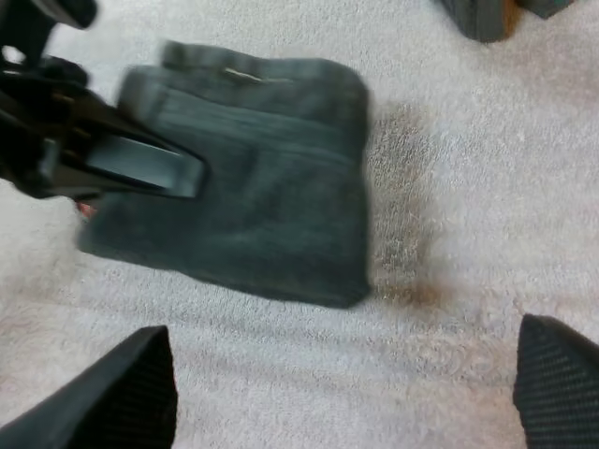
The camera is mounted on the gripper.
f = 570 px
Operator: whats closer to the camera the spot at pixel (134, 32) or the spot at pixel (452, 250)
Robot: The spot at pixel (452, 250).
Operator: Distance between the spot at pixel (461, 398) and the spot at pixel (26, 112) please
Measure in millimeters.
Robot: 284 mm.
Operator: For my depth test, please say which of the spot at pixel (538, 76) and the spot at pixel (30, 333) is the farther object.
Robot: The spot at pixel (30, 333).
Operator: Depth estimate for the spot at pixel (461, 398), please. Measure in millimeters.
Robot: 346 mm.
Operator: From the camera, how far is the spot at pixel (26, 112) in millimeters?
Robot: 272 mm.
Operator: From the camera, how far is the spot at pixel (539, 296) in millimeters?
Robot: 345 mm.
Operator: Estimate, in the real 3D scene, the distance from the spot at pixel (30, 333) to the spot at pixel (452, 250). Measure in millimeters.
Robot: 392 mm.
